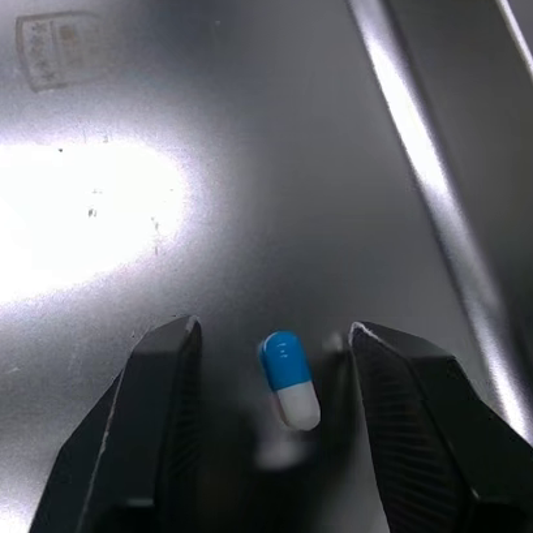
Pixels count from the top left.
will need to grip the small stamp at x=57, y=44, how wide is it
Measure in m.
About 0.018 m, judging by the image.
